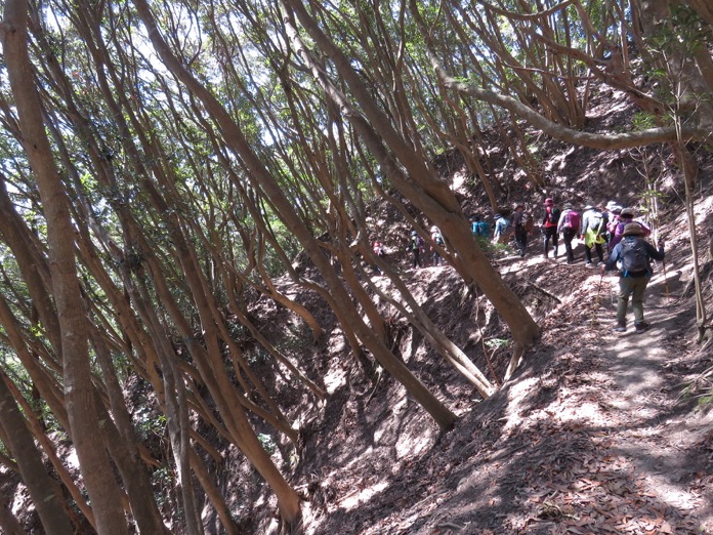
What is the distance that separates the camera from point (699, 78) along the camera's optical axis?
6066 mm

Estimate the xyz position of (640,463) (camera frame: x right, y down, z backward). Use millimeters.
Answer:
(2228, 1536, -4321)

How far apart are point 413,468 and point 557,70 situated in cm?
1360

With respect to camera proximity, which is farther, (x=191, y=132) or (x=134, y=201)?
(x=191, y=132)

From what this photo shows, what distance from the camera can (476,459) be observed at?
6244 mm

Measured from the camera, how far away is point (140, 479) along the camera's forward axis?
5.74m

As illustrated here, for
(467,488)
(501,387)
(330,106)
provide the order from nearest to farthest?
(467,488) < (501,387) < (330,106)

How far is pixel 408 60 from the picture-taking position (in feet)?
62.2

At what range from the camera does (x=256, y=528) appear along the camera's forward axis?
1177 cm

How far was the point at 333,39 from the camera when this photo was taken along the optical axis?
1354 cm

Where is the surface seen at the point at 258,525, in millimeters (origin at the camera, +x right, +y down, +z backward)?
(-2113, 5557, -11800)

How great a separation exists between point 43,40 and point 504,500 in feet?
24.6

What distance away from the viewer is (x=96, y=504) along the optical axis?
367 centimetres

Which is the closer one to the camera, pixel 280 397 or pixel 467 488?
pixel 467 488

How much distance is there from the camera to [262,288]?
15079 mm

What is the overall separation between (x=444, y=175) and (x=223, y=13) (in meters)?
11.6

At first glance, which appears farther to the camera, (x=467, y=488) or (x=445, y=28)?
(x=445, y=28)

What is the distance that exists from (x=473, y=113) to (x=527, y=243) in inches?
251

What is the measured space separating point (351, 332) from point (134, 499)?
7.57 m

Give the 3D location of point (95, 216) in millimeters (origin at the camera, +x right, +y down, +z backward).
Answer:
(-3266, -636, -6736)

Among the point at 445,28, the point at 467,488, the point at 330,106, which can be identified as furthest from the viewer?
the point at 445,28

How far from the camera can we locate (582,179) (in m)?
16.2

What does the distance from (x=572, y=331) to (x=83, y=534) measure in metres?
13.4
